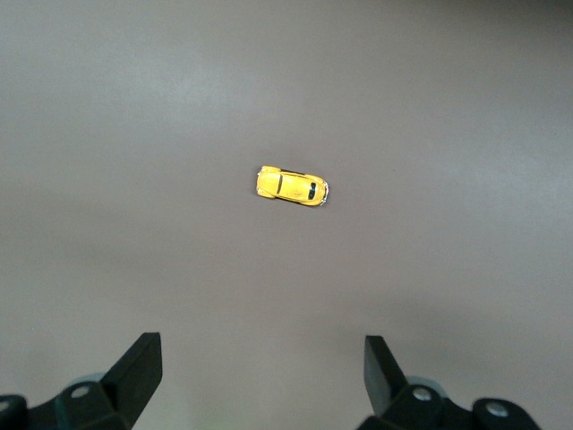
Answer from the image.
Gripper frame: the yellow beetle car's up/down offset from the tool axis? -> 0.060 meters up
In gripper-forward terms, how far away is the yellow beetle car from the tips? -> 0.356 meters
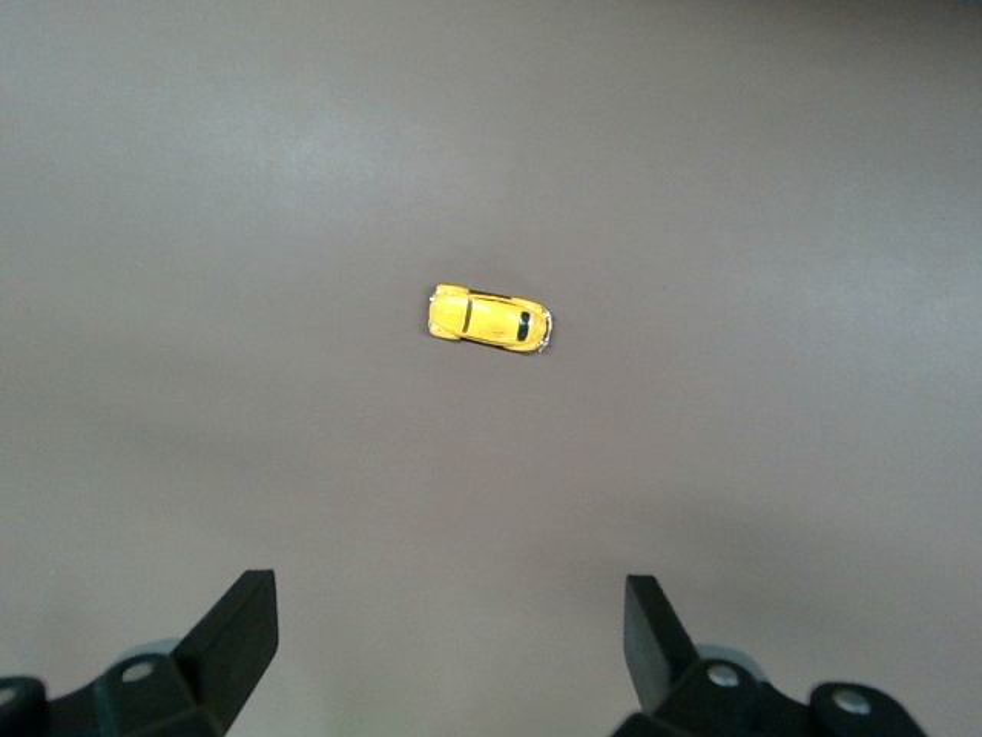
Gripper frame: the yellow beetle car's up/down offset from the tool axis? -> 0.060 meters up
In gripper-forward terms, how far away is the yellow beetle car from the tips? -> 0.354 meters
